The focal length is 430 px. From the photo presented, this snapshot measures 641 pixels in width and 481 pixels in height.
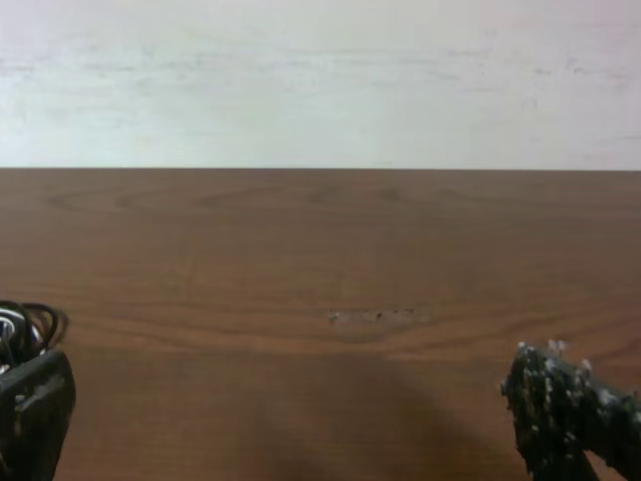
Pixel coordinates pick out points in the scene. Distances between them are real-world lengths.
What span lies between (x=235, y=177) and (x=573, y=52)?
44.3 cm

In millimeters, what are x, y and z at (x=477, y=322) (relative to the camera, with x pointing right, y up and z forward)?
(124, -65, 356)

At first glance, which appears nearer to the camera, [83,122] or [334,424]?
[334,424]

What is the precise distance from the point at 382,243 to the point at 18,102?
517mm

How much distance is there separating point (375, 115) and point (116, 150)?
35.9 cm

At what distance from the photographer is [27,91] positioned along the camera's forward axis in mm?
540

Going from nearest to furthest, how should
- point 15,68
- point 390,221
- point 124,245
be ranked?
point 124,245
point 390,221
point 15,68

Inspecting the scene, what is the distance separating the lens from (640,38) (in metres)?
0.54

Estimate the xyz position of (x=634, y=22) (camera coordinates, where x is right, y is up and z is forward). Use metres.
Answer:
(0.363, 0.253, 0.532)

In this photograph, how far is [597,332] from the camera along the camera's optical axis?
35.3 cm

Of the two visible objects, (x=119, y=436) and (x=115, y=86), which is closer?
(x=119, y=436)

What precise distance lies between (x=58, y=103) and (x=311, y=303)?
1.492 feet

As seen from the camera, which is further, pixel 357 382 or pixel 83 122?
pixel 83 122

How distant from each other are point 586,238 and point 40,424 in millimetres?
511

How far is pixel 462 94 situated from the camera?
1.848 feet

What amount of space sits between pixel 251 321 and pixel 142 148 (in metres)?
0.36

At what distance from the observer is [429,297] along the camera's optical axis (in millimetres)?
382

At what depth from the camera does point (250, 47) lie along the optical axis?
1.705ft

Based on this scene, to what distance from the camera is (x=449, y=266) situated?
422 mm

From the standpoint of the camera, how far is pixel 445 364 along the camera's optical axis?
31.9 cm

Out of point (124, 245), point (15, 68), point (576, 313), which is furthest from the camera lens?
point (15, 68)

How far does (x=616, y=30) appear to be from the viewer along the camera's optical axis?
535mm

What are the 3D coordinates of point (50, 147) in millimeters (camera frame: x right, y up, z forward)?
(-384, 132, 580)
